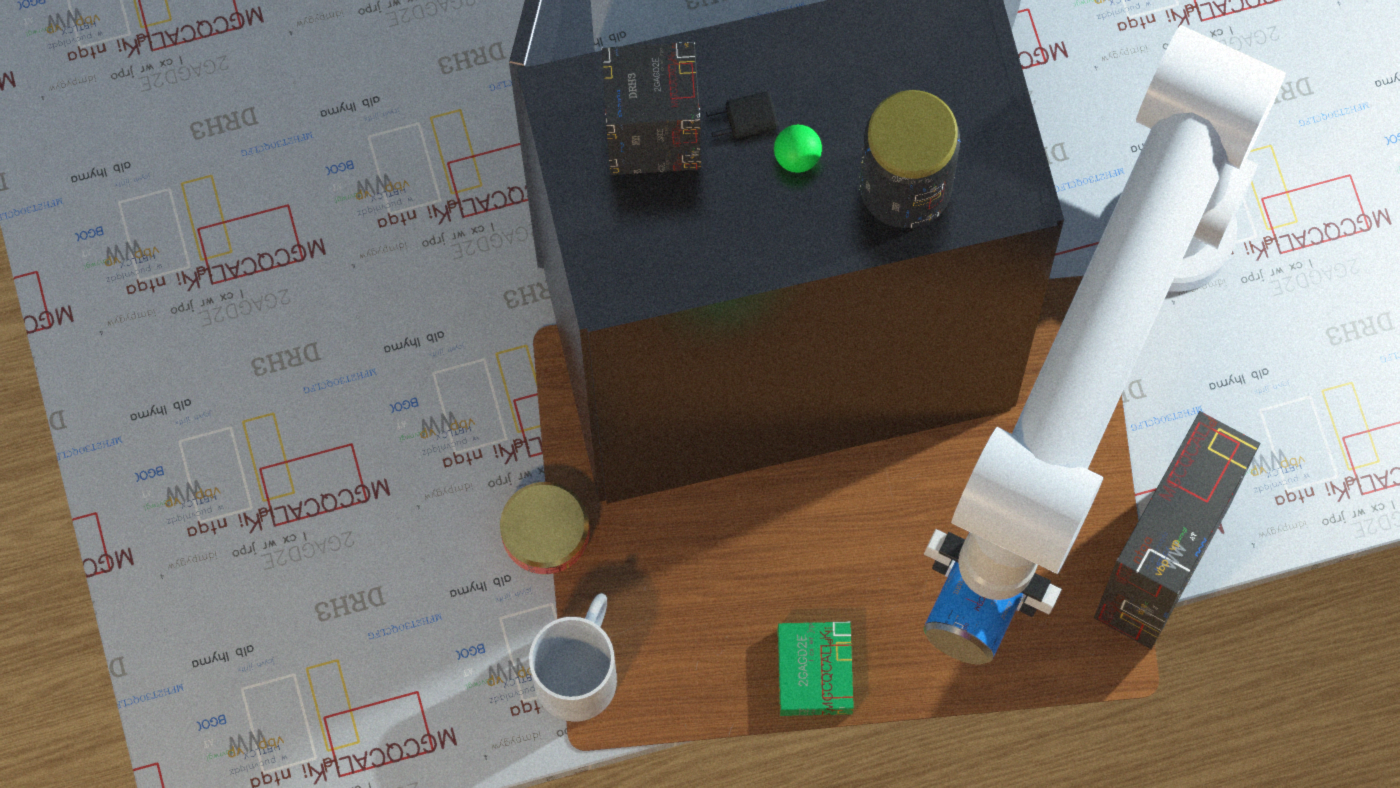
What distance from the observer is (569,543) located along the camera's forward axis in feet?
12.389

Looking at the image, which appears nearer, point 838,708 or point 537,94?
point 537,94

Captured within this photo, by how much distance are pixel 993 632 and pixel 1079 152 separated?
68.2 cm

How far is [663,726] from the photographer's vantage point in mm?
3761

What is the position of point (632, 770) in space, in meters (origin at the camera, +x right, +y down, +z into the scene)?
(-0.080, 0.444, 4.663)

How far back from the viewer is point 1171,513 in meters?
3.583

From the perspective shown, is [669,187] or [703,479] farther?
[703,479]

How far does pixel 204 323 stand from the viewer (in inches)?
152.73

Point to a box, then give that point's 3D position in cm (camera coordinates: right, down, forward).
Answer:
(815, 668), at (10.9, 26.0, 374.7)

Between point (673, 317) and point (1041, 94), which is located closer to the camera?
point (673, 317)

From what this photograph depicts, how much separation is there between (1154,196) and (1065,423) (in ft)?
0.676

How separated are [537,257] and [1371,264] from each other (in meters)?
0.820

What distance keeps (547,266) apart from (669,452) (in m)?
0.216

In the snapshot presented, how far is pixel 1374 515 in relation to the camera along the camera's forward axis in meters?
3.819

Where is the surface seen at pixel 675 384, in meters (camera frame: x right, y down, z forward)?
(-0.022, -0.008, 3.492)

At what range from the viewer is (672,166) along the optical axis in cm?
331.4

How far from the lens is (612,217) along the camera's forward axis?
3314 mm

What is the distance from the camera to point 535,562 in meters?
3.772
